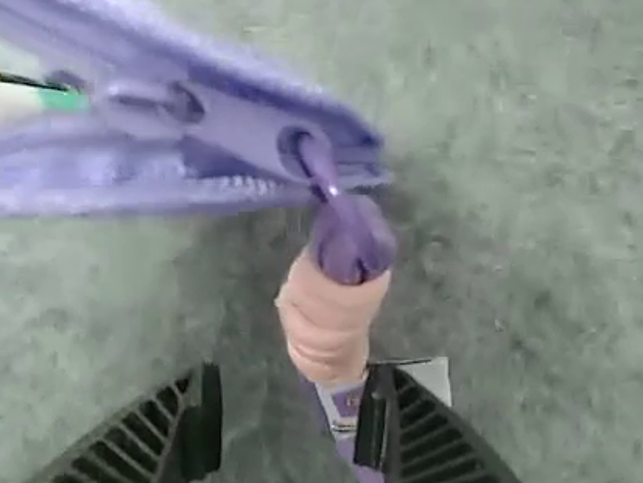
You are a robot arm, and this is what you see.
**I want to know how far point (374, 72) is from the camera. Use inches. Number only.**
12.0

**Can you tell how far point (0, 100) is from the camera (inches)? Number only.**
6.0

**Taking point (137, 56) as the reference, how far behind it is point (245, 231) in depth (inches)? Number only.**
6.9

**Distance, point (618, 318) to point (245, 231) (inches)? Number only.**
5.2

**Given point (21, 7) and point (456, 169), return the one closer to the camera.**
point (21, 7)

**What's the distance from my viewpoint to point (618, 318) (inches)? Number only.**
9.2

